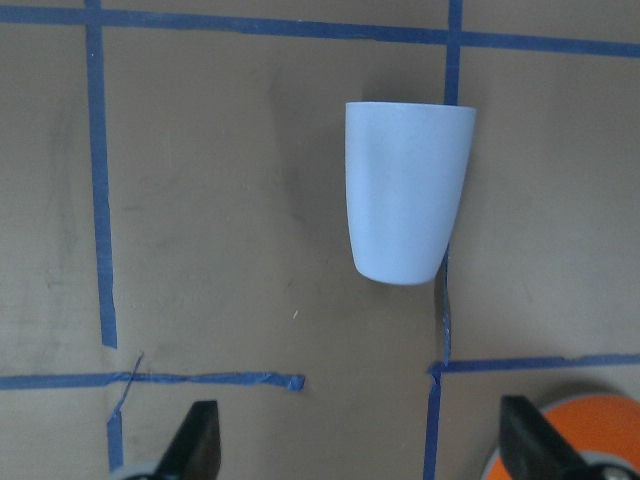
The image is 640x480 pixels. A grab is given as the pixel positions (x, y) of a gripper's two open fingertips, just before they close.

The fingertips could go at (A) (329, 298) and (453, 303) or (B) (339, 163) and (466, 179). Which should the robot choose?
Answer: B

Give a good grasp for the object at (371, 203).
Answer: [[332, 191], [468, 200]]

